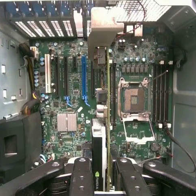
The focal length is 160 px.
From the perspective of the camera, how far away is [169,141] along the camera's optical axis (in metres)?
0.394

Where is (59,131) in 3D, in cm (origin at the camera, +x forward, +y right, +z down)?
(37.3, -9.1, 7.9)

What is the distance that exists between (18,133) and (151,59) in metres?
0.316

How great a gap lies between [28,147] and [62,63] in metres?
0.195

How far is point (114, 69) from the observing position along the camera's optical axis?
372 millimetres

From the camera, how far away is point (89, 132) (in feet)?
1.246

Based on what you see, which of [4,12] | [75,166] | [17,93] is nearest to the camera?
[75,166]

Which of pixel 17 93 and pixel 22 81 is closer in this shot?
pixel 17 93

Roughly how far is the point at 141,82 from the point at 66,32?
19.8cm

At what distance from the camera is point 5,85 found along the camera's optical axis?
24.8cm

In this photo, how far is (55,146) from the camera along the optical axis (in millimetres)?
376

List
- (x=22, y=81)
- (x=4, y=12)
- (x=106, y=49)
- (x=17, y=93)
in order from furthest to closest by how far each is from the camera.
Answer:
(x=22, y=81)
(x=17, y=93)
(x=4, y=12)
(x=106, y=49)

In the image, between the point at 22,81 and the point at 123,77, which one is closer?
the point at 22,81

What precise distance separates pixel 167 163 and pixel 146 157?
0.060 meters

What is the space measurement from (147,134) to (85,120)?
0.505ft

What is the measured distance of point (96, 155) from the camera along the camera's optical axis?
12.2cm

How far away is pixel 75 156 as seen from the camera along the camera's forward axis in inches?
14.91

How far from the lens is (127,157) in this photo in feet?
1.272

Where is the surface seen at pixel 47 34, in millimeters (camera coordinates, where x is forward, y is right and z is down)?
(337, -108, -134)

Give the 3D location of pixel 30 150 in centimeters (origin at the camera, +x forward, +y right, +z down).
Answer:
(28.5, -12.2, 9.6)

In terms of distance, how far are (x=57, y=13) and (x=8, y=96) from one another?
156 mm

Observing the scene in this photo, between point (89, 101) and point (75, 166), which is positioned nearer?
point (75, 166)

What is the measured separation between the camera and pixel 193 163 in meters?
0.305
